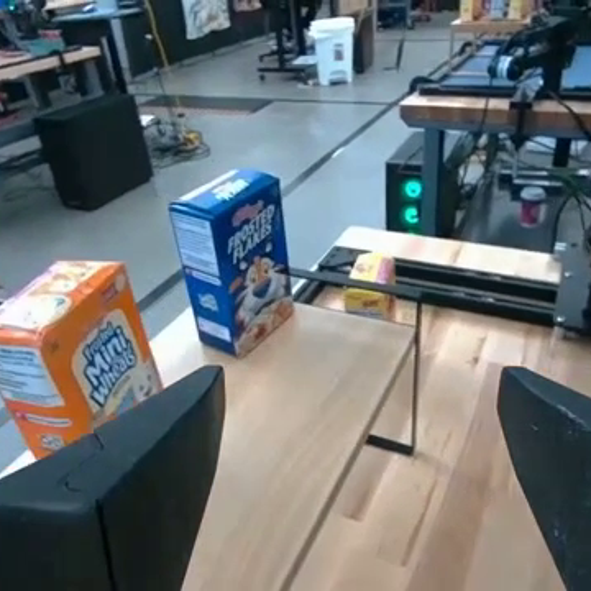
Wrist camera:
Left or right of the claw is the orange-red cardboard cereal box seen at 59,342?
Left.
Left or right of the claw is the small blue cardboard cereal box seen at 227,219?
Left.
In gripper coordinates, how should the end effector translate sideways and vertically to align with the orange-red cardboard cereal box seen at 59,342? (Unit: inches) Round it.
Left 5 in and down 2 in.
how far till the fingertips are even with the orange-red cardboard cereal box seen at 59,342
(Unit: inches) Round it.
5 in.
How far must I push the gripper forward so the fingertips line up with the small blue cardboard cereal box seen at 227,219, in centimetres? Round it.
25 cm.
